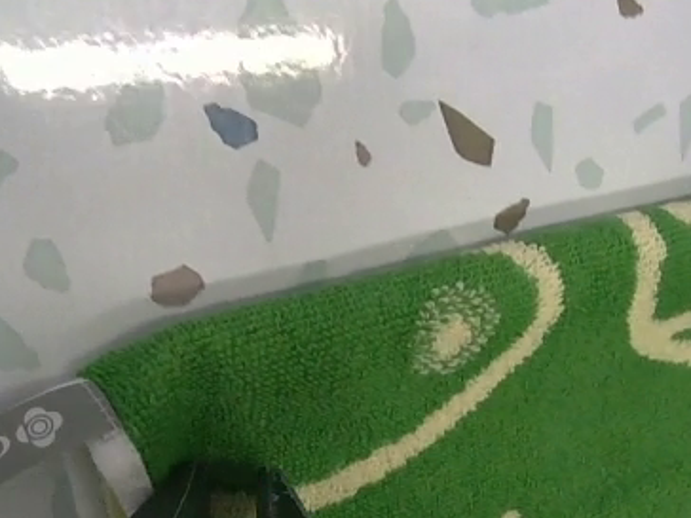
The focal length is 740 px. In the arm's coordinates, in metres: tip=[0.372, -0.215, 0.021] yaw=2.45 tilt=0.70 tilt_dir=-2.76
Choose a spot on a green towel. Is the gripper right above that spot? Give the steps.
Green towel: at (581, 425)
Where the gripper would land: (229, 479)
Gap right in the image ~ 0.094 m
Gap up in the image ~ -0.002 m
Image right, in the arm's axes = (cos(yaw), sin(yaw)) = (cos(2.45), sin(2.45)) = (-0.770, 0.638)
Image up, in the arm's axes = (-sin(yaw), cos(yaw)) = (-0.638, -0.770)
Move = gap right * image right + gap up * image up = 0.094 * (-0.770, 0.638) + (-0.002) * (-0.638, -0.770) = (-0.071, 0.062) m
Target = tip + move = (0.372, -0.215) + (-0.071, 0.062) = (0.301, -0.153) m
Distance to move = sqrt((-0.071)**2 + 0.062**2) = 0.094 m
Lined up (within 0.02 m)? 0.094 >= 0.02, so no
